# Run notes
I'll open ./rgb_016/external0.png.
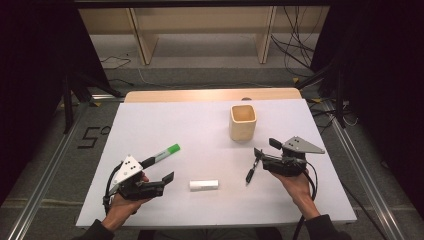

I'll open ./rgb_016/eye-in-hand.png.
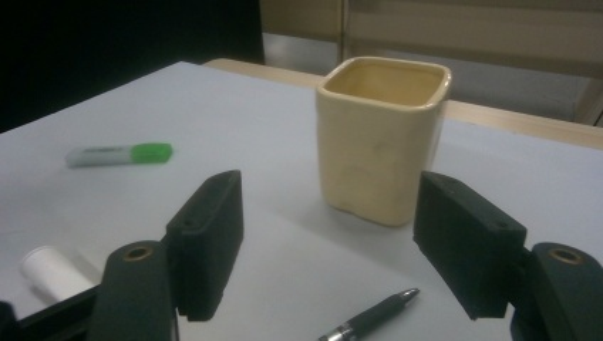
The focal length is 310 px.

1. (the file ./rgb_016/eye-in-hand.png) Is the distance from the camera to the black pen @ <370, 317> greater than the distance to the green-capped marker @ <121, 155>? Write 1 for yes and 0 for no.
0
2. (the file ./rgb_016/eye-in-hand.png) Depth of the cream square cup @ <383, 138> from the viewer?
Estimated at 206 mm.
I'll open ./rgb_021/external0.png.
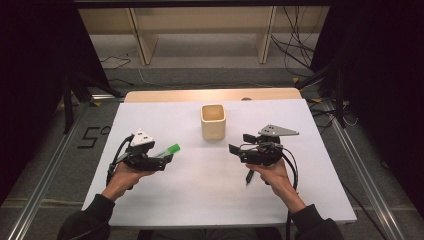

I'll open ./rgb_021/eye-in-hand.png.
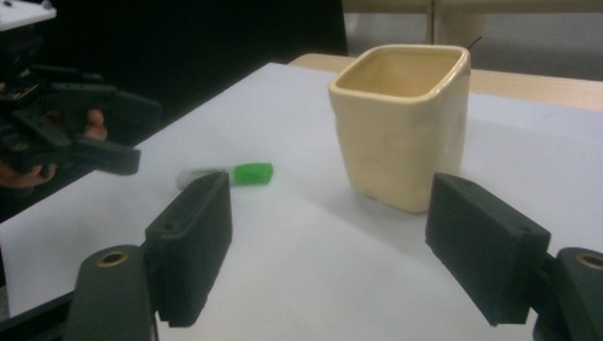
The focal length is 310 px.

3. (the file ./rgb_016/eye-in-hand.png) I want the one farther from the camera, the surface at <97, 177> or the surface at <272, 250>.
The surface at <97, 177> is deeper.
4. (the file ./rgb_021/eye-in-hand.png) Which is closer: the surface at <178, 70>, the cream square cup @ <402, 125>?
The cream square cup @ <402, 125> is nearer.
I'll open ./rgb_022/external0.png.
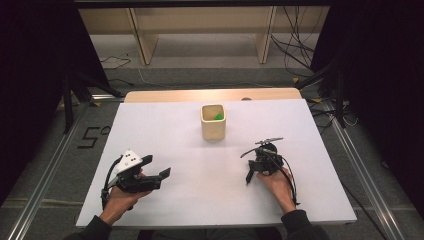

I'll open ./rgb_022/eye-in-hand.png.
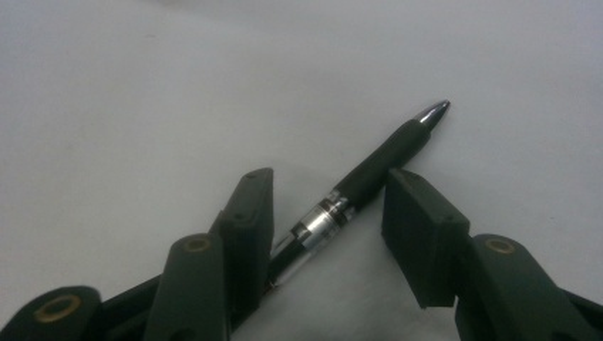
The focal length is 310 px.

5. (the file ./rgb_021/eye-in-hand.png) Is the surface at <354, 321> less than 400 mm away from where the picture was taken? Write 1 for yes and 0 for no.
1
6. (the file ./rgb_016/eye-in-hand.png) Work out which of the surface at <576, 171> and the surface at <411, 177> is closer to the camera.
The surface at <411, 177> sits closer.
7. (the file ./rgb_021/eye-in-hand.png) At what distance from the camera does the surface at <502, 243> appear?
Approximately 68 mm.
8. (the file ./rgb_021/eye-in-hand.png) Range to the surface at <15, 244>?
Depth: 367 mm.
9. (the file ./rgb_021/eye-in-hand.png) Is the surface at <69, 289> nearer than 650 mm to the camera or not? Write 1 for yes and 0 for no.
1
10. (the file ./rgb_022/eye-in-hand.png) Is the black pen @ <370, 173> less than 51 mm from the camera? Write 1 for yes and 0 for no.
0
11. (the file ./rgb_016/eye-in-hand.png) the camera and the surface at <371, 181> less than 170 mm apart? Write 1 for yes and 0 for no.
0
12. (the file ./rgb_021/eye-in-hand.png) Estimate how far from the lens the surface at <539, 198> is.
Its depth is about 245 mm.
